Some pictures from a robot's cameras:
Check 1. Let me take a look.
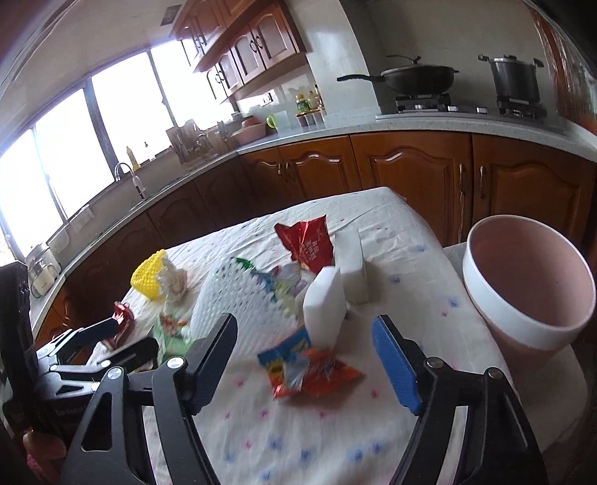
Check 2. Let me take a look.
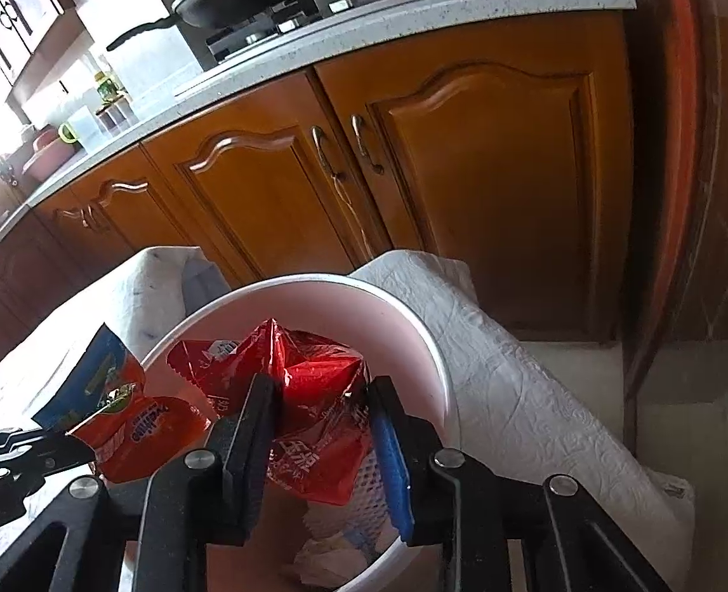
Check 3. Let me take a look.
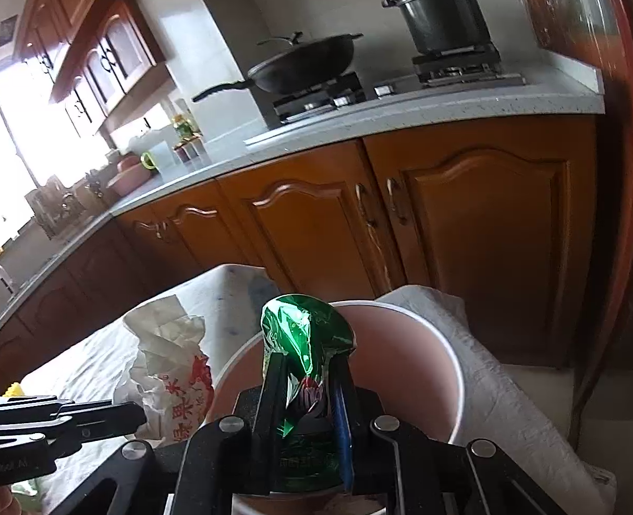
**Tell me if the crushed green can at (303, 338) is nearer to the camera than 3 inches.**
no

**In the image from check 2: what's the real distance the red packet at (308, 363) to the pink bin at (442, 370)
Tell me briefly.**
Looks like 2.9 inches.

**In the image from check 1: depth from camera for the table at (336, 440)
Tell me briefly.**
Depth: 5.3 inches.

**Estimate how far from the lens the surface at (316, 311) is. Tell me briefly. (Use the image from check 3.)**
I'd say 4.9 inches.

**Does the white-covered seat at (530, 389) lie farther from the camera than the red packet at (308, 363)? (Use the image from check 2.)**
yes

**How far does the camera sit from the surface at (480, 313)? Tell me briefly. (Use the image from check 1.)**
About 6.8 inches.

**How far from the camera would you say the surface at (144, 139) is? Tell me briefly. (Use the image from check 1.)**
I'd estimate 55.8 inches.

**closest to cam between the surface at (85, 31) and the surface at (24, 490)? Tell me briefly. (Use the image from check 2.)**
the surface at (24, 490)

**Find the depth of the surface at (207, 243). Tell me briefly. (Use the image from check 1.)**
The depth is 20.6 inches.

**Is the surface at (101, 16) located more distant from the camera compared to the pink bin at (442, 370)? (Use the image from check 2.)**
yes

